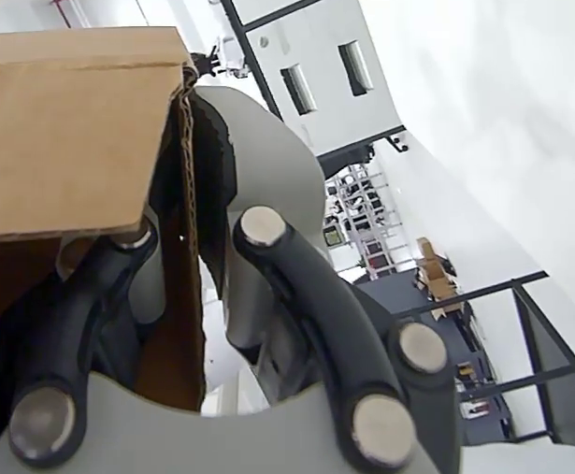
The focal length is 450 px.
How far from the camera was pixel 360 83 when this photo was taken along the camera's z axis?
0.99 meters

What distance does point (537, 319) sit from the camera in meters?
1.70

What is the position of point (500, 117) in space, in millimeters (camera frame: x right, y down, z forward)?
(160, -88, 350)

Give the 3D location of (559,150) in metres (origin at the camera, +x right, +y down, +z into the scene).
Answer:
(0.163, -0.050, 0.286)

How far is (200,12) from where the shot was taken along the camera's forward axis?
689.1 cm

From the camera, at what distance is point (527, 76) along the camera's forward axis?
10.99 inches

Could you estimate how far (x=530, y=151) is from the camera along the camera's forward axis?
0.33 metres

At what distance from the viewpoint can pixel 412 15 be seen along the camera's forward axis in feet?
1.44

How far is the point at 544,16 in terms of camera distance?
0.23 metres

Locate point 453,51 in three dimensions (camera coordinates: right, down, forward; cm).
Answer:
(14.3, -15.5, 38.2)

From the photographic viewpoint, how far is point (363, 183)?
7168 millimetres

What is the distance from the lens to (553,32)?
9.08 inches
